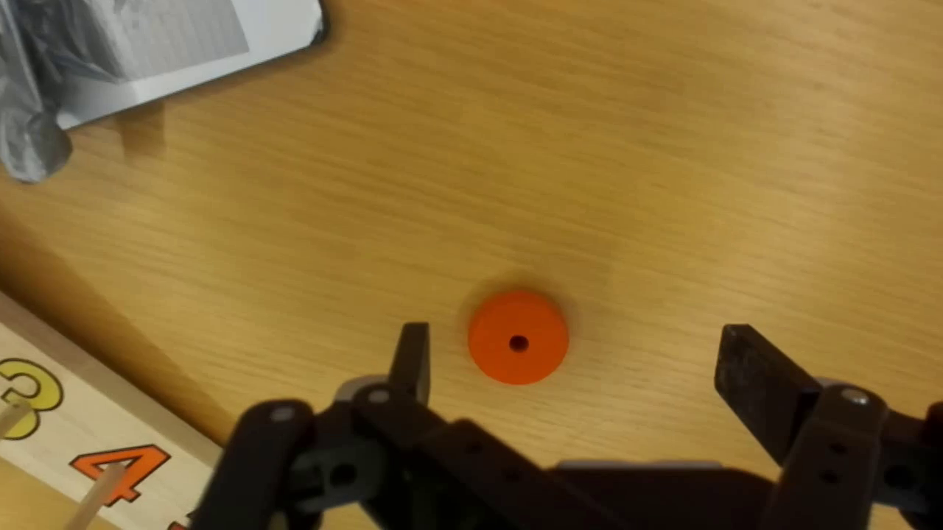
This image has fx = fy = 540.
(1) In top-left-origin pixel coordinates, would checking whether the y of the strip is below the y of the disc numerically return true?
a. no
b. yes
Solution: a. no
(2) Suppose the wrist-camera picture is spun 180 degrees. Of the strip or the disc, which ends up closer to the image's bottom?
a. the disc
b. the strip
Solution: a. the disc
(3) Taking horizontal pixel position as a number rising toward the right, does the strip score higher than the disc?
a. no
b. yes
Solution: a. no
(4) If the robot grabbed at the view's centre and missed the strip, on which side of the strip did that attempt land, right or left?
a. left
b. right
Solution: b. right
